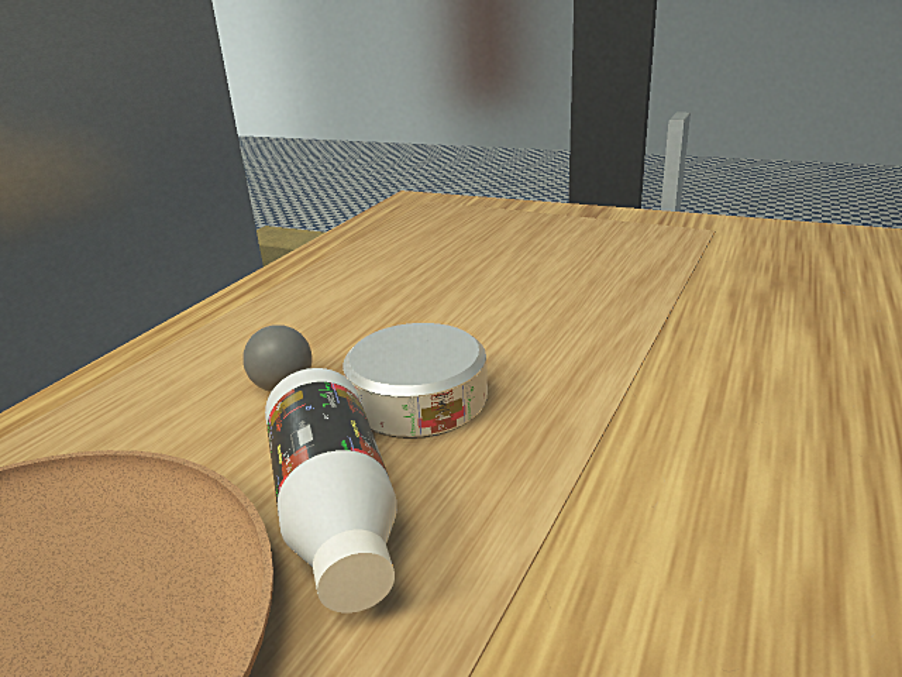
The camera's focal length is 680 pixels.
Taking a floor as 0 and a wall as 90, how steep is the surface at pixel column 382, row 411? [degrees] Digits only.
90
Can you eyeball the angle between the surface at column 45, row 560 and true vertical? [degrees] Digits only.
90
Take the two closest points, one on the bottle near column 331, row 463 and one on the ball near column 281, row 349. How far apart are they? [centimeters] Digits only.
5
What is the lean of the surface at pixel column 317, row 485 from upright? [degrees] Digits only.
59
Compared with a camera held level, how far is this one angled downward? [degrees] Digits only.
28
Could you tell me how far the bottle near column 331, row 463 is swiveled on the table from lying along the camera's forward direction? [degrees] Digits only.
16
